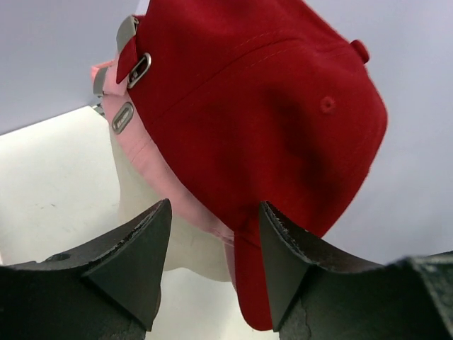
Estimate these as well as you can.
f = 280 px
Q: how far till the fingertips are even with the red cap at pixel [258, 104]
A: 2.8 cm.
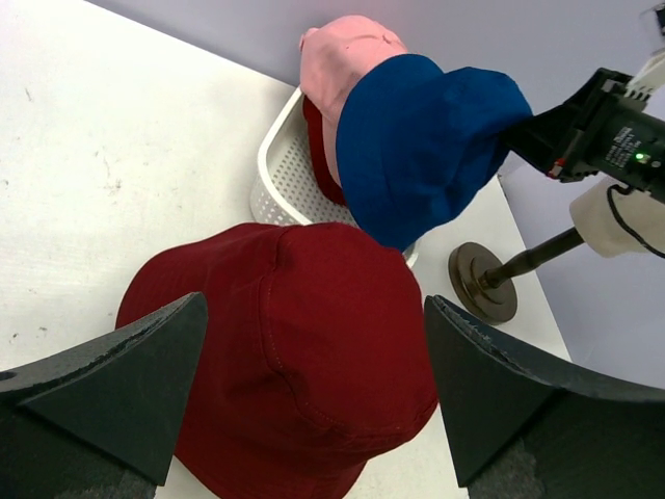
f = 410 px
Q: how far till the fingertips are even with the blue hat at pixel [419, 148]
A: 26.3 cm.
